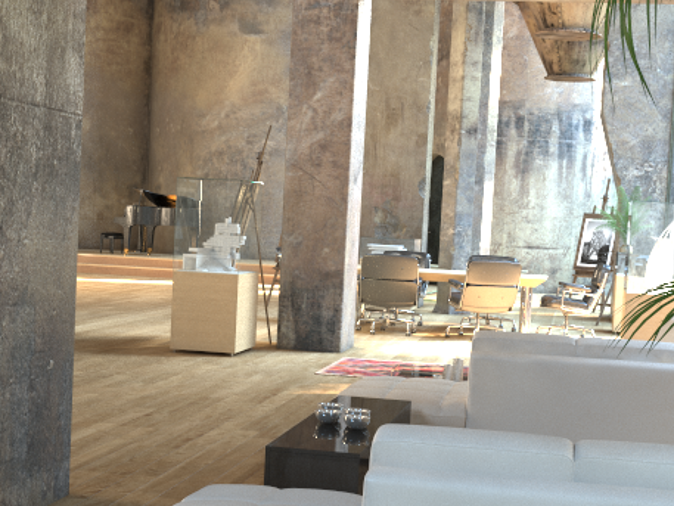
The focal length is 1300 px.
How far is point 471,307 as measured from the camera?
14.1m

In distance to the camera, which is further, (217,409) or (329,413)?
(217,409)

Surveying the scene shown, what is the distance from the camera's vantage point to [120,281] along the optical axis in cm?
2199

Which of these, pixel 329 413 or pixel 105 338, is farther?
pixel 105 338

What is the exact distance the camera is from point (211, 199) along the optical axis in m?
43.1

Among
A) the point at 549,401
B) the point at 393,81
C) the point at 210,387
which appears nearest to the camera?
the point at 549,401

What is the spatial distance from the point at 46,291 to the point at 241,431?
2.45 m

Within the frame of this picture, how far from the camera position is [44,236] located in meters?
5.22

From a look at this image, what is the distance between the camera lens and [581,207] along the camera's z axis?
25092 mm

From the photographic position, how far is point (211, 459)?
6.56 meters

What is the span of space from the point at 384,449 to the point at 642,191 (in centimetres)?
1507

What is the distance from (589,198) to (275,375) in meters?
16.0

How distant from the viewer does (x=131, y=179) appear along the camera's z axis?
27.9m

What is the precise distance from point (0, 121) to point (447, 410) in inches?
110

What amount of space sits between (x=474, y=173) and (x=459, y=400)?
11.7 meters

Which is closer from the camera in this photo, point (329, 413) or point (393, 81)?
point (329, 413)

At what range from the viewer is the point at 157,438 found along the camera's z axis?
7.07 m

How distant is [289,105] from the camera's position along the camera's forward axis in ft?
39.7

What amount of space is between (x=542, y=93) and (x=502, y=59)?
1.01m

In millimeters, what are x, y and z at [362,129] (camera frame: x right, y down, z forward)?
(241, -1186, 12544)

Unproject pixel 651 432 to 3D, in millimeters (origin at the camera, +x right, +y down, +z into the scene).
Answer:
(1538, 883, 6322)

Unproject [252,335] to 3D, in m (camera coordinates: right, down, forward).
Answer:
(-0.77, 0.76, 11.90)

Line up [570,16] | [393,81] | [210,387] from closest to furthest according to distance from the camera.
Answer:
[210,387] → [570,16] → [393,81]
